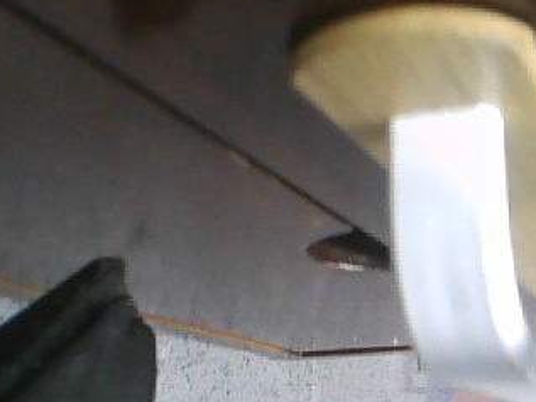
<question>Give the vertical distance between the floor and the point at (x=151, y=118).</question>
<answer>It's 11.2 cm up.</answer>
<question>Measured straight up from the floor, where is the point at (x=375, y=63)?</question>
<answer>Its height is 15.0 cm.</answer>
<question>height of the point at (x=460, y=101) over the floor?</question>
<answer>Its height is 15.6 cm.</answer>
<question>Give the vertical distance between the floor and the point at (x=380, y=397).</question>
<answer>Its height is 0.0 cm.</answer>
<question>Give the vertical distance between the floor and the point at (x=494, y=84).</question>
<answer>It's 16.1 cm up.</answer>
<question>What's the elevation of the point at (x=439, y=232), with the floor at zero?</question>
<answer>It's 15.2 cm up.</answer>
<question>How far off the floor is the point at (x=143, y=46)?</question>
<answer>It's 12.4 cm up.</answer>
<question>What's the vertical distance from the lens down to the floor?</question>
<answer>It's 18.2 cm up.</answer>
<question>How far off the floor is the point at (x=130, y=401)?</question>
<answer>It's 11.3 cm up.</answer>
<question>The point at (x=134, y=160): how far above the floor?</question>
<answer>It's 9.9 cm up.</answer>
